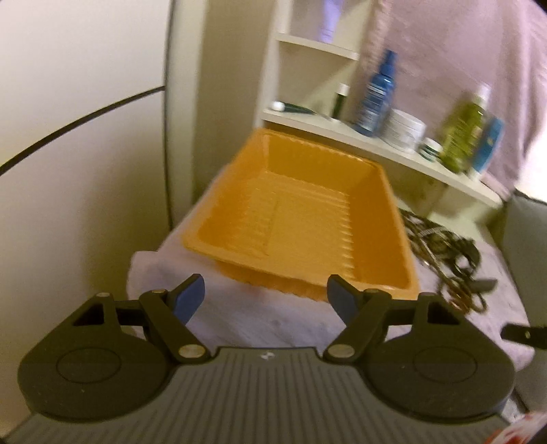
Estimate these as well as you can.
| the spot at (112,211) distance from lens (millimeters) | 420 |
| the spot at (86,194) z-depth (millimeters) | 338 |
| dist the spot at (131,75) to the spot at (82,152) (millimeters) | 152 |
| the spot at (131,75) depth (from camera) (millimeters) | 334 |
